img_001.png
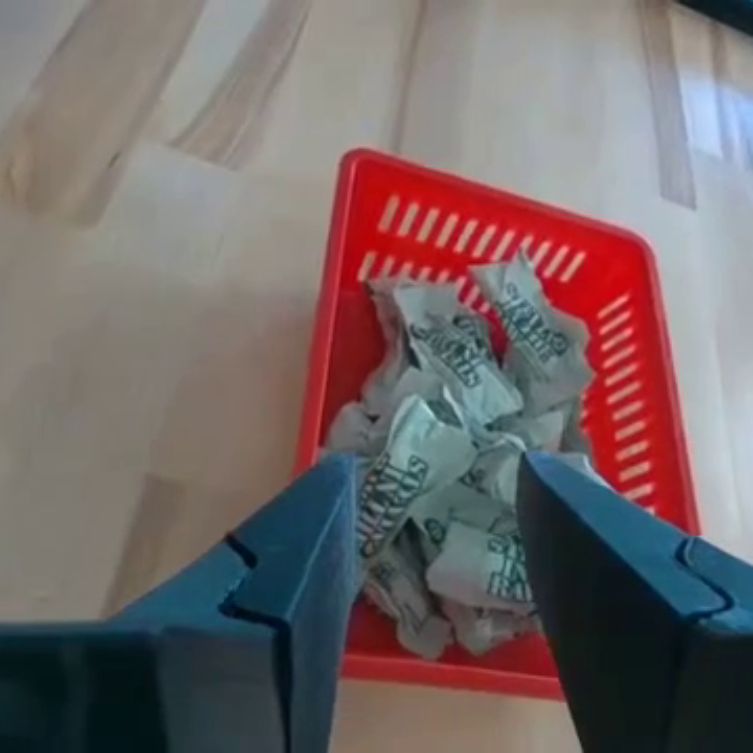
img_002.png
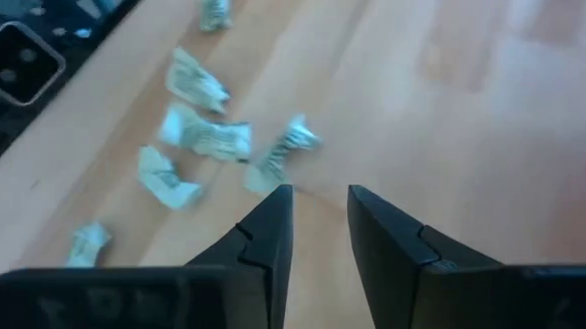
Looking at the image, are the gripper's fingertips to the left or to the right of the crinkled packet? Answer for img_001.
left
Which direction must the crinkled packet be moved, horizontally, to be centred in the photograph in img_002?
right
